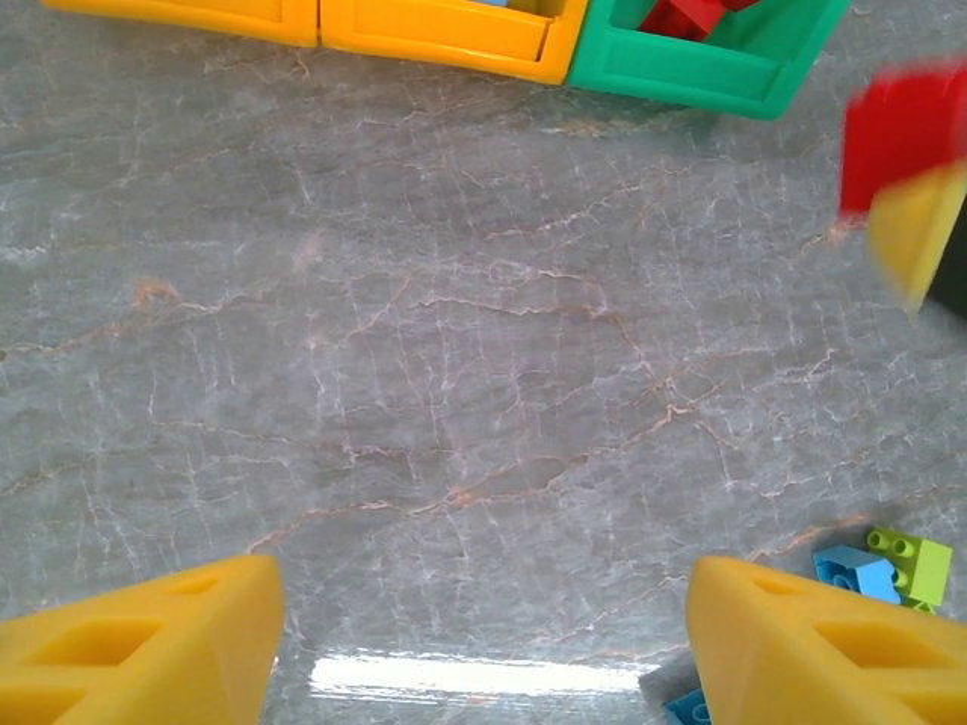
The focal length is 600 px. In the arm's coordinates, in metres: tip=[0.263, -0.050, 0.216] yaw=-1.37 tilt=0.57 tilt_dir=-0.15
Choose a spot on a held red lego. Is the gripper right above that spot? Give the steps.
Held red lego: pixel (908, 138)
Where the gripper would land: (398, 468)
Offset right in the picture: about 0.134 m
Offset up in the picture: about 0.104 m
Picture right, in the arm's axes = (cos(yaw), sin(yaw)) = (cos(-1.37), sin(-1.37)) = (0.199, -0.980)
Picture up, in the arm's axes = (-sin(yaw), cos(yaw)) = (0.980, 0.199)
Move = offset right * picture right + offset up * picture up = 0.134 * (0.199, -0.980) + 0.104 * (0.980, 0.199) = (0.129, -0.111) m
Target = tip + move = (0.263, -0.050) + (0.129, -0.111) = (0.392, -0.161) m
Distance to move = sqrt(0.129^2 + (-0.111)^2) = 0.170 m
Lined up (within 0.02 m)? 0.170 >= 0.02, so no
